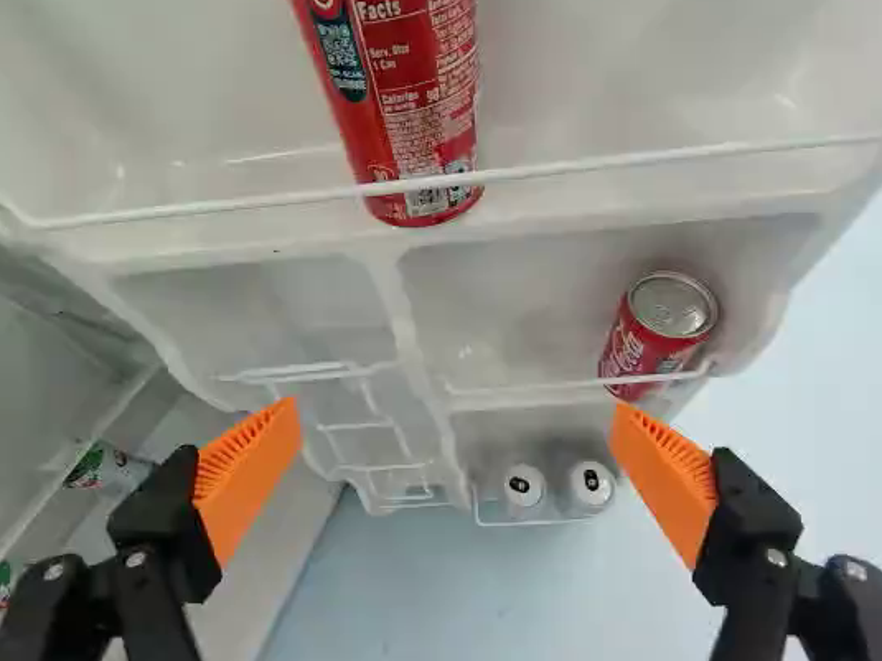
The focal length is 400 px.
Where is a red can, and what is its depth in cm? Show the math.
Location: (396, 66)
Edges: (307, 47), (475, 38)
Apparent size = sqrt((475 - 307)^2 + (47 - 38)^2) = 168 px
Actual size: about 5.2 cm
Depth = focal length * actual size / apparent size = 400 * 5.2 / 168 = 12.4 cm
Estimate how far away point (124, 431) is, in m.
0.44
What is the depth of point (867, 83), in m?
0.14
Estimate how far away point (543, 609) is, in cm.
57.5
